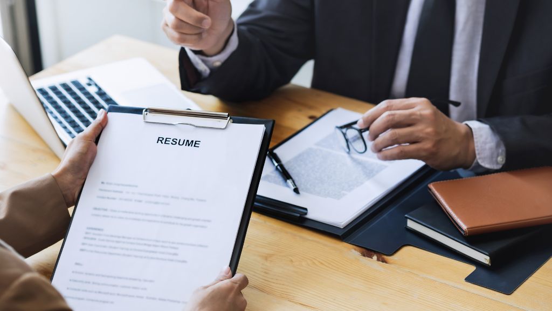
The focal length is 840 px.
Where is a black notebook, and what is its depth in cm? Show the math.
Position in the image: (461, 243)
Endpoints: (406, 220), (521, 244)
Size in the image = √((521 - 406)² + (244 - 220)²) = 117 px
True size ≈ 16.3 cm
Distance = focal length × true size / size in the image = 840 × 16.3 / 117 = 117.0 cm
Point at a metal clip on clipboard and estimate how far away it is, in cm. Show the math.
Position in the image: (187, 117)
Endpoints: (142, 114), (231, 121)
Size in the image = √((231 - 142)² + (121 - 114)²) = 89 px
True size ≈ 12.5 cm
Distance = focal length × true size / size in the image = 840 × 12.5 / 89 = 118.0 cm
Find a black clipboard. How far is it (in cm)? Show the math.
Position in the image: (252, 186)
Endpoints: (77, 196), (261, 170)
Size in the image = √((261 - 77)² + (196 - 170)²) = 186 px
True size ≈ 24.7 cm
Distance = focal length × true size / size in the image = 840 × 24.7 / 186 = 111.5 cm
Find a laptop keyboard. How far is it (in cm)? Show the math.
Position in the image: (74, 103)
Endpoints: (42, 105), (116, 102)
Size in the image = √((116 - 42)² + (105 - 102)²) = 74 px
True size ≈ 12.8 cm
Distance = focal length × true size / size in the image = 840 × 12.8 / 74 = 145.3 cm
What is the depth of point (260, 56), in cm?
157.7
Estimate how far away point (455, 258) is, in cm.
116.1
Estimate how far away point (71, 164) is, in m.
1.147
